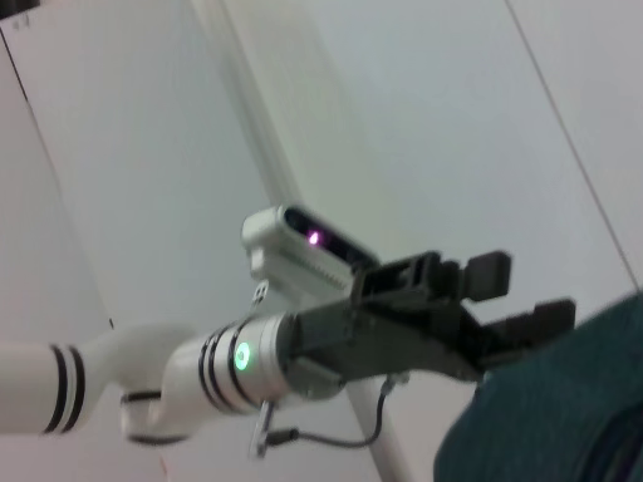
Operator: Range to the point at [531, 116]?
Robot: It's 71.8 centimetres away.
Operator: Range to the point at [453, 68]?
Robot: It's 79.9 centimetres away.
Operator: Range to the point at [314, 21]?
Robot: It's 104.7 centimetres away.
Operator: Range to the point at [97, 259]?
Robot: It's 135.1 centimetres away.
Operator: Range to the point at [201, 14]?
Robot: It's 146.2 centimetres away.
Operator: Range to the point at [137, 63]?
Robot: It's 139.1 centimetres away.
